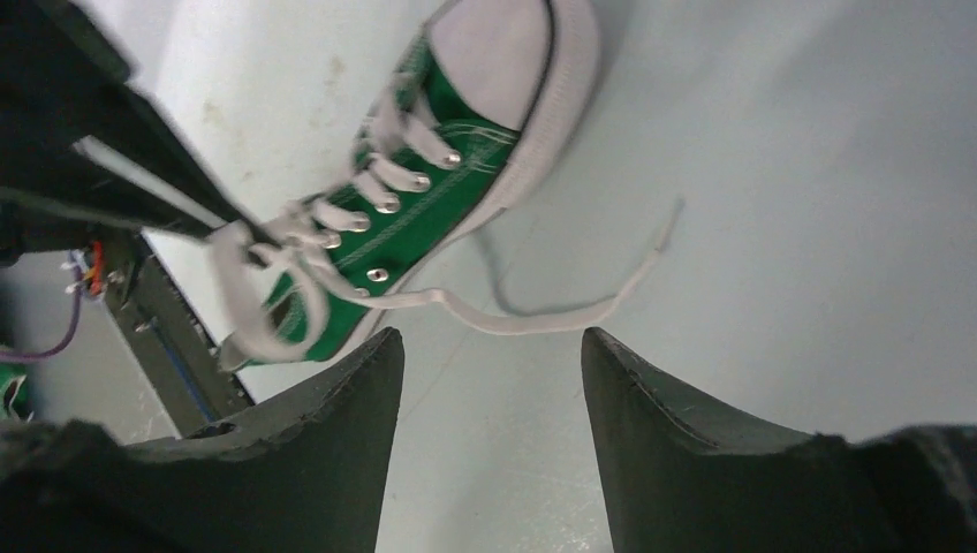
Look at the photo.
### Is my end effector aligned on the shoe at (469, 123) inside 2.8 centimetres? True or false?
True

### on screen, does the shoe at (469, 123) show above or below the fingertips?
The shoe at (469, 123) appears above the fingertips in the 2D image.

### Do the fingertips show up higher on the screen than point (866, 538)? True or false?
True.

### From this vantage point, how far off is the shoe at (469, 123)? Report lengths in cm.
It's 20.6 centimetres away.

